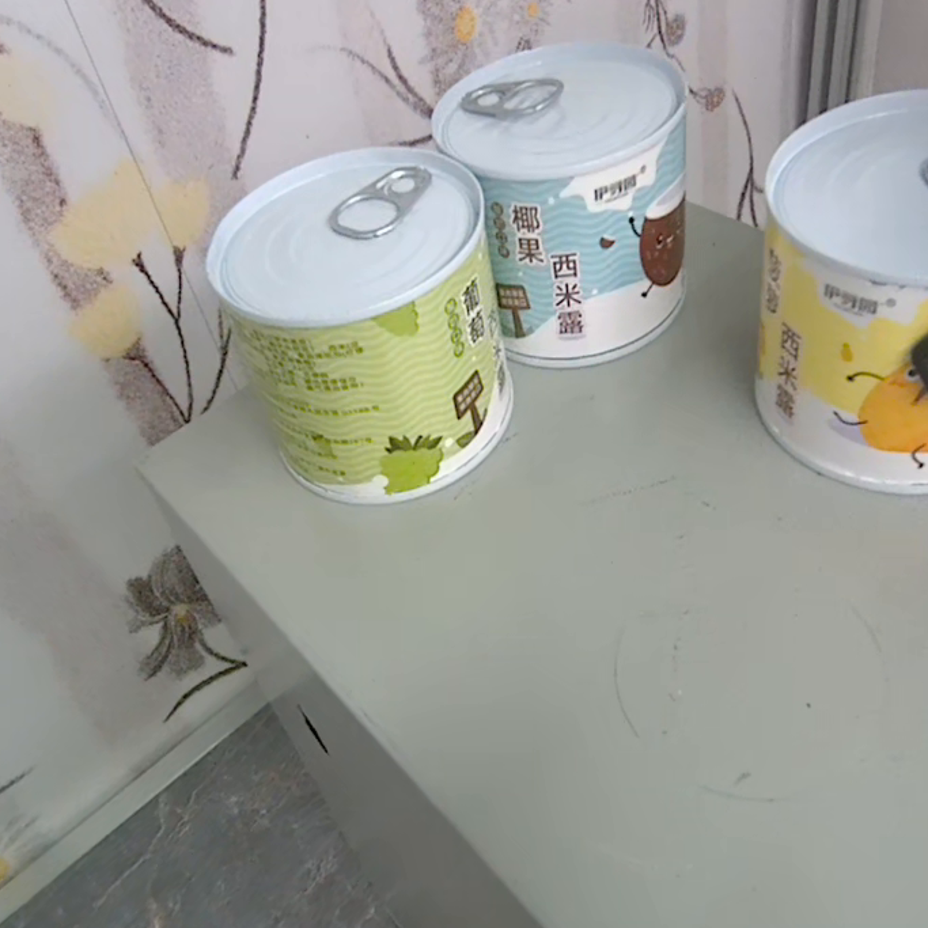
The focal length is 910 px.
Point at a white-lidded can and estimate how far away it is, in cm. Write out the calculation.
Pixel: (567, 122)
Opposite edges: (538, 49), (639, 346)
Size in the image = sqrt((639 - 538)^2 + (346 - 49)^2) = 314 px
Physical size ≈ 9.3 cm
Depth = focal length * physical size / size in the image = 910 * 9.3 / 314 = 27.0 cm
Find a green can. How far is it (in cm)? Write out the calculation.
Pixel: (349, 258)
Opposite edges: (335, 154), (382, 502)
Size in the image = sqrt((382 - 335)^2 + (502 - 154)^2) = 351 px
Physical size ≈ 9.5 cm
Depth = focal length * physical size / size in the image = 910 * 9.5 / 351 = 24.6 cm
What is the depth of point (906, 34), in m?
0.769
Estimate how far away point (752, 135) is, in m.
0.832
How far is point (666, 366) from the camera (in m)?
0.280
